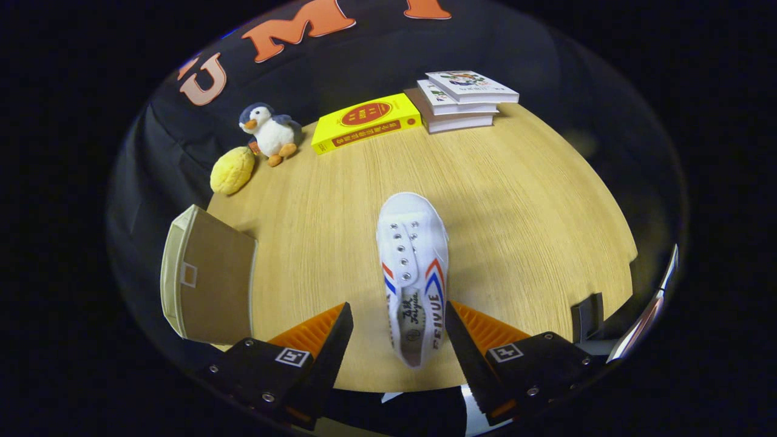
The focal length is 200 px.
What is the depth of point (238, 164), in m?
0.415
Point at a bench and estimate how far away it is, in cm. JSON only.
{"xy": [516, 200], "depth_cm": 26.6}
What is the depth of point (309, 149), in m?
0.458
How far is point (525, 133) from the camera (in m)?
0.325
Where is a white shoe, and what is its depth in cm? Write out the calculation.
Location: (414, 267)
Endpoints: (384, 284), (446, 275)
Size in pixels = √((446 - 384)² + (284 - 275)²) = 63 px
Physical size ≈ 6.5 cm
Distance = focal length × physical size / size in pixels = 200 × 6.5 / 63 = 20.6 cm
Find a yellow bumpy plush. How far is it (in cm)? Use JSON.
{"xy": [232, 170], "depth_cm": 40.4}
